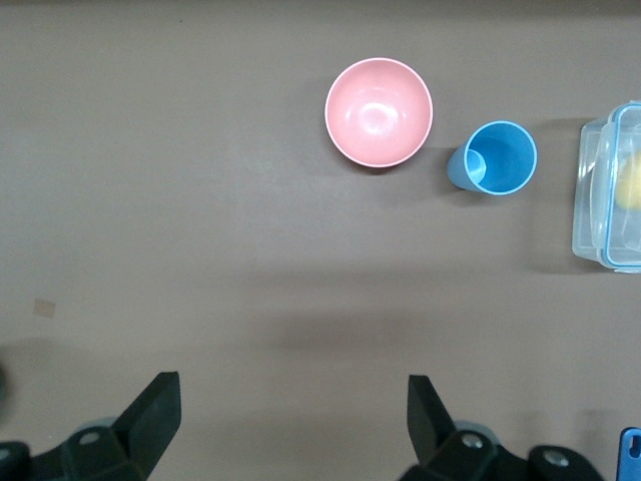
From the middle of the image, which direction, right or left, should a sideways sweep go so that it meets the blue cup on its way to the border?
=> Right
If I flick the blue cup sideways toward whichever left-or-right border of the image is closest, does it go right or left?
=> Right
